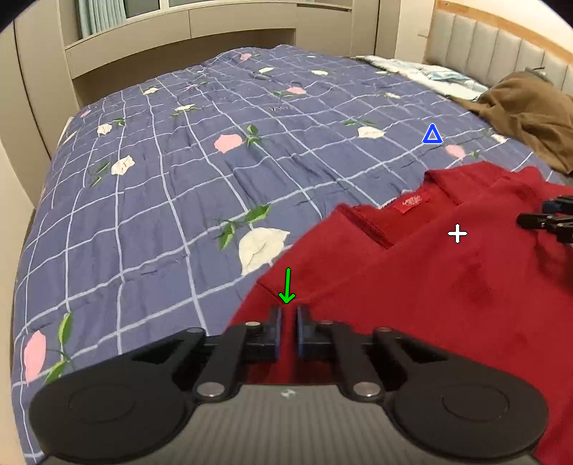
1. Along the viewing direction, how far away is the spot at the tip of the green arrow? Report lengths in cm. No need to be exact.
around 17 centimetres
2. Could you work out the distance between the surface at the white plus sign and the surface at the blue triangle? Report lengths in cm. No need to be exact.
around 27 centimetres
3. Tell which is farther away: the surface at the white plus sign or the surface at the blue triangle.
the surface at the blue triangle
